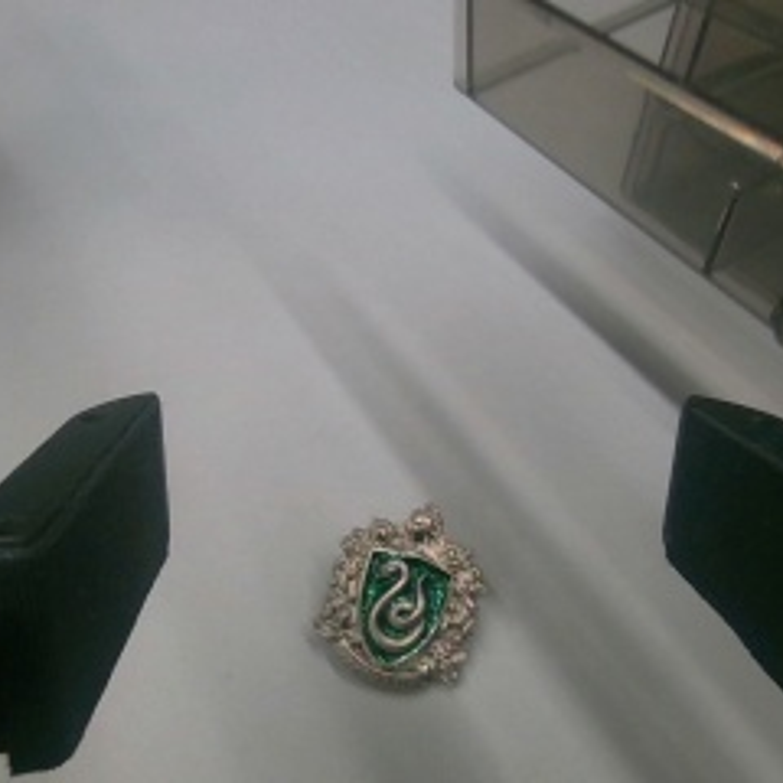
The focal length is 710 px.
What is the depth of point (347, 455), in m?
0.189
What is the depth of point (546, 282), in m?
0.223
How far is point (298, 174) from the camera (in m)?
0.266
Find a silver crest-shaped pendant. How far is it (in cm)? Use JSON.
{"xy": [399, 611], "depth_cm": 15.3}
